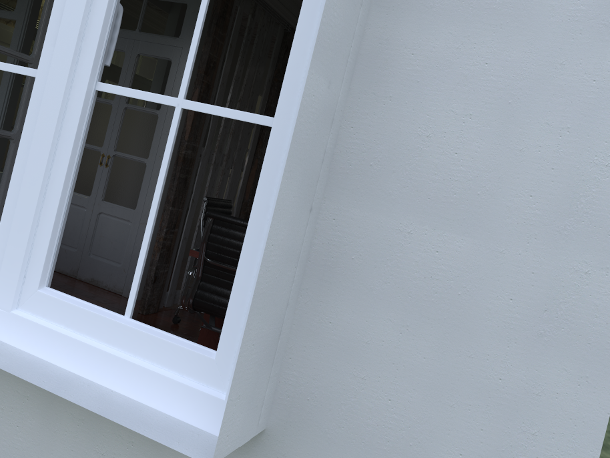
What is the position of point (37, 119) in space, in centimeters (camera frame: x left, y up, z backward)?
(72, 29, -158)

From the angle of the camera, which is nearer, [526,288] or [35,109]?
[526,288]

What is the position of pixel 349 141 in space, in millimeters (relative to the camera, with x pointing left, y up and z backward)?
(-106, 210, -1406)

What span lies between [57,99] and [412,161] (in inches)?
37.4

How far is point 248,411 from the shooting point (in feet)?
4.37

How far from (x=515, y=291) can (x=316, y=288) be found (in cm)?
45

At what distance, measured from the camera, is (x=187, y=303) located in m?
3.45

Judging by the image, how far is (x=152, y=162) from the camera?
16.5 feet

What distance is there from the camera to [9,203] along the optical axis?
162cm

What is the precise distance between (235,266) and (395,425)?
81.8 inches

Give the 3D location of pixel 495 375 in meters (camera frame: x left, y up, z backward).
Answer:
(-0.41, -0.31, -1.28)

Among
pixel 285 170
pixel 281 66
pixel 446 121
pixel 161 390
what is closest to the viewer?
pixel 285 170

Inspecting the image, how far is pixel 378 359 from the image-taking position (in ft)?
4.50

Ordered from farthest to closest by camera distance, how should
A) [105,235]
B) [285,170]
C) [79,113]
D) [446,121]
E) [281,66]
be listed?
[281,66]
[105,235]
[79,113]
[446,121]
[285,170]

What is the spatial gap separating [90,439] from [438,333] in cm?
100

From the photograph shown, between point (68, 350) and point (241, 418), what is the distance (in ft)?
1.69

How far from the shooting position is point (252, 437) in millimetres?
1398

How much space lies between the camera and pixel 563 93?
124 centimetres

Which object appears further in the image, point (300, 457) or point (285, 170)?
point (300, 457)

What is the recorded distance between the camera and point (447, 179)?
1.32 metres

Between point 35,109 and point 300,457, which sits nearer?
point 300,457

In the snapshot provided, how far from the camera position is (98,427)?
5.39 feet

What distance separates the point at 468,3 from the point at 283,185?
0.61 m
